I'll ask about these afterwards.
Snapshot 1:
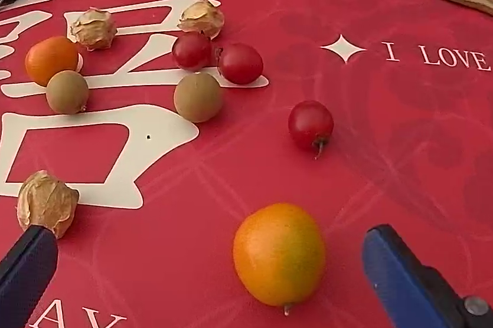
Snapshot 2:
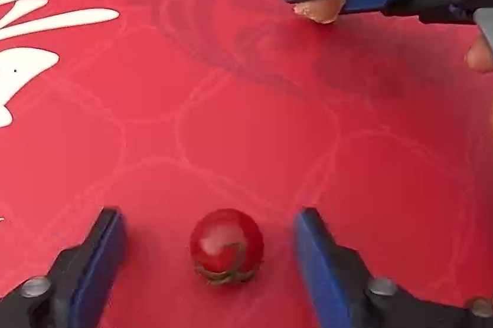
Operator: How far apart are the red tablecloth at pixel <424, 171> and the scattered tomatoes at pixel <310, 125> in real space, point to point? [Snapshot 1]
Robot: 0.064 metres
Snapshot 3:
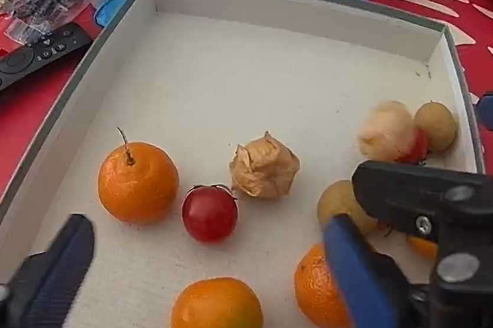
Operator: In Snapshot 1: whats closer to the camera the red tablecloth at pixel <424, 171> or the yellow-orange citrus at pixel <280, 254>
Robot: The yellow-orange citrus
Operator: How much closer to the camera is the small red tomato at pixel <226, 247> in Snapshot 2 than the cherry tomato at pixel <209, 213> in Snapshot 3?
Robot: 0.045 metres
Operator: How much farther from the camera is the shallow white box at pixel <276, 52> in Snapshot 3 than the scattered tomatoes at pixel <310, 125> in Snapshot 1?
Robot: 0.066 metres
